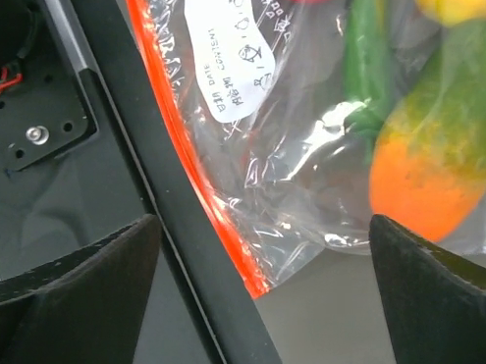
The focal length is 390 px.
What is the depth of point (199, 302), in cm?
25.5
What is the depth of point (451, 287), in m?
0.084
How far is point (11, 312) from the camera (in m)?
0.063
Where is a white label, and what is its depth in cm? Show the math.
Location: (236, 62)
Opposite edges: (188, 29), (253, 15)
Span in pixels = sqrt((253 - 188)**2 + (29 - 15)**2) = 66 px
Real span ~ 4.0 cm
Distance from the camera = focal length * real span / span in pixels = 390 * 4.0 / 66 = 23.6 cm
